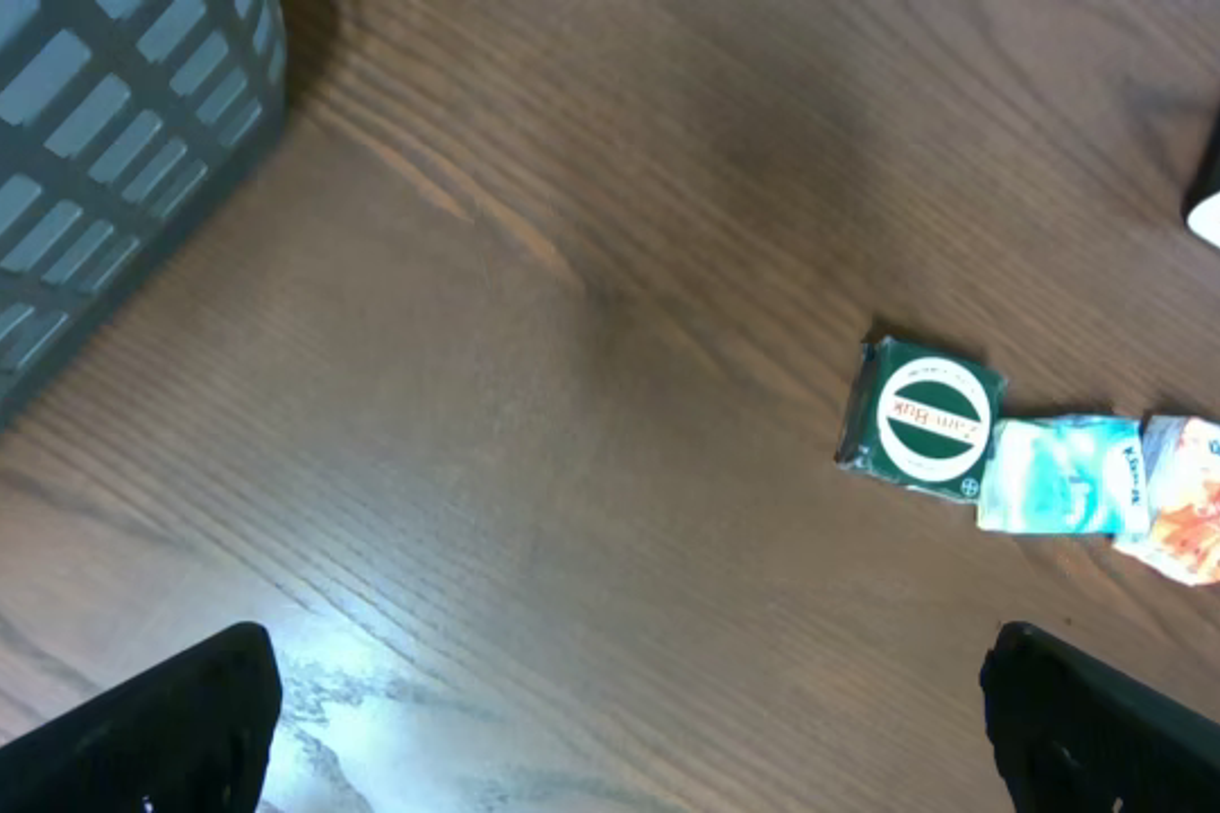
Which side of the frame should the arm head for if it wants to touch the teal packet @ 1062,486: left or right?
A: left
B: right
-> B
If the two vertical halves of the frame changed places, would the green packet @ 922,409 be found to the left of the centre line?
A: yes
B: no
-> A
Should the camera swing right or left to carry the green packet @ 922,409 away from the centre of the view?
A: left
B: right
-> A
